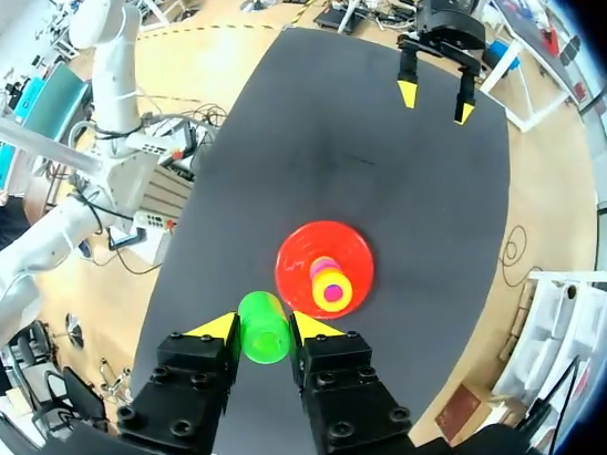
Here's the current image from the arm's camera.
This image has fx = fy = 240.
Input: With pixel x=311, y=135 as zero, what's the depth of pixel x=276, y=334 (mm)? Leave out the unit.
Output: -345
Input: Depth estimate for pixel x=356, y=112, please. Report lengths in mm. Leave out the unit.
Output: 437
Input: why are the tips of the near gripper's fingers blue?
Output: they're yellow, not blue
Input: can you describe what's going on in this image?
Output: A black gripper with yellow fingertips is at a green cylinder above a dark table, with a red plate holding a yellow and pink object nearby, a second gripper at the far end and lab clutter all around.
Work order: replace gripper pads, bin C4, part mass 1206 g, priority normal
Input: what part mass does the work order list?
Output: 1206 g
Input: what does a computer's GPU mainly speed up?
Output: graphics and parallel math
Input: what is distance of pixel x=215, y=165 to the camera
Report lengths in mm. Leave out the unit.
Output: 460
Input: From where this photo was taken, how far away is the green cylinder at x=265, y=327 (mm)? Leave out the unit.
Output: 99
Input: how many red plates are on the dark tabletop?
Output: just one
